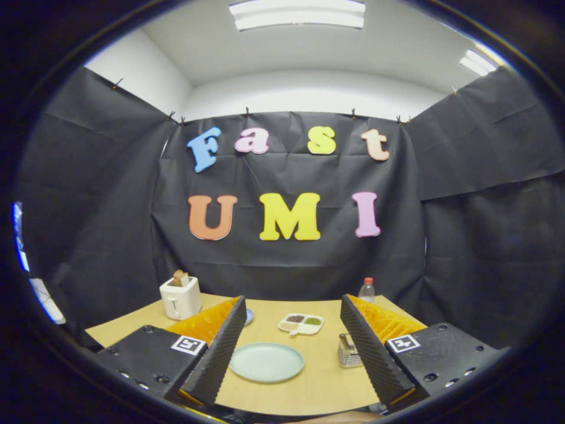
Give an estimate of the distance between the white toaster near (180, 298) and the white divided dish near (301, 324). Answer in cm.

46.2 cm.

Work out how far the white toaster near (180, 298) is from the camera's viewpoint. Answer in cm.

53.3 cm.

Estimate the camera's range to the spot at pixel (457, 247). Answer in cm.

66.7 cm.

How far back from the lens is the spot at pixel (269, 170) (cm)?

114.1 cm.

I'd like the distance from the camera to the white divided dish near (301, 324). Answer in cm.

60.0 cm.

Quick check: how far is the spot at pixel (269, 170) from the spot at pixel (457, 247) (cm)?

123.3 cm.

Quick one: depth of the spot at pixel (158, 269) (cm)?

96.4 cm.

